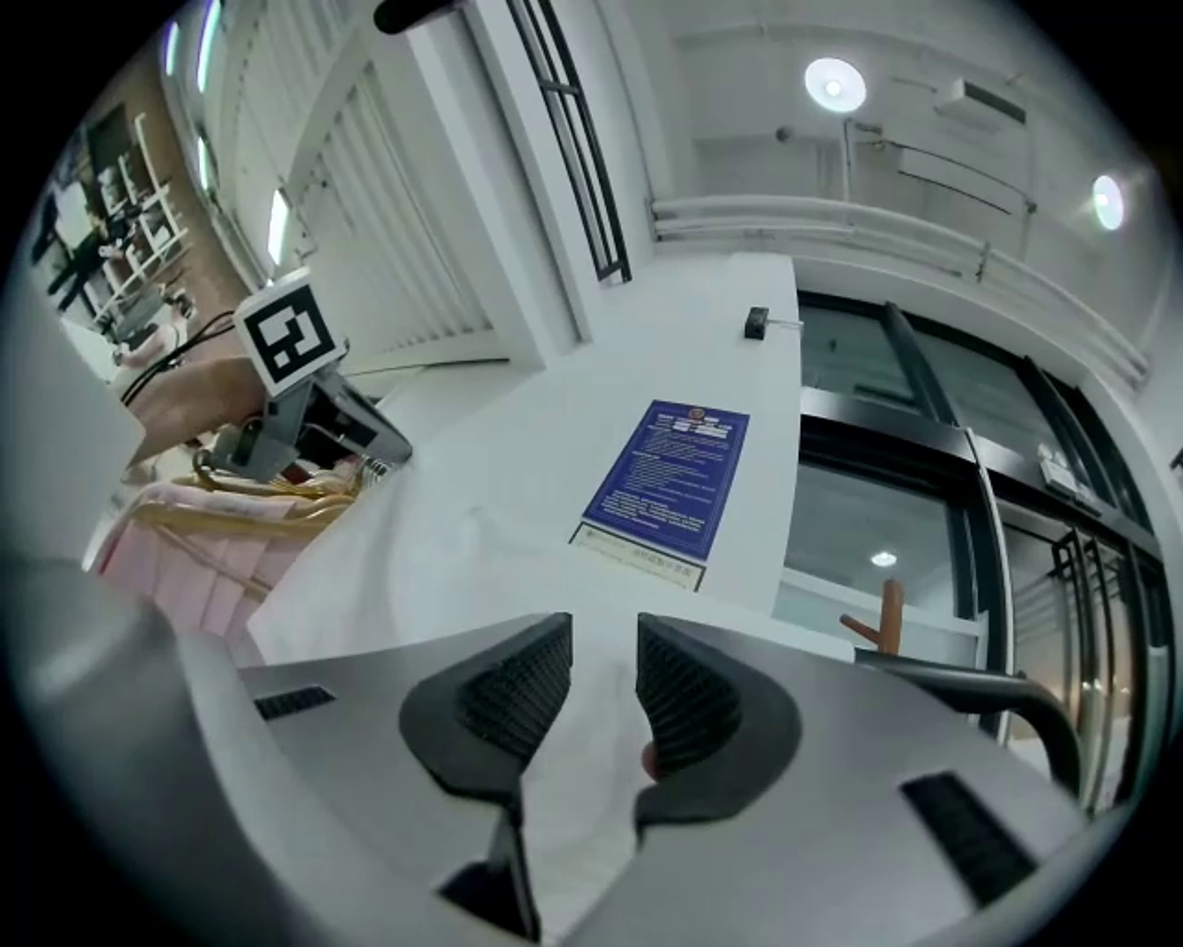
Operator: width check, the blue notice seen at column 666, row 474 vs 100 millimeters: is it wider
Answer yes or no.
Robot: Yes.
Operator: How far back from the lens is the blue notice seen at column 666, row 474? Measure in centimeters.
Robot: Approx. 67.5 centimeters.
